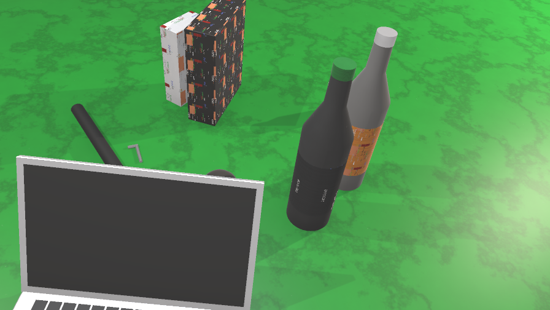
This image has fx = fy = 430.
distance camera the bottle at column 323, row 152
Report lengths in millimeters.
593 mm
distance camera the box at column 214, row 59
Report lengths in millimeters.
776 mm
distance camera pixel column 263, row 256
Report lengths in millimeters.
672 mm
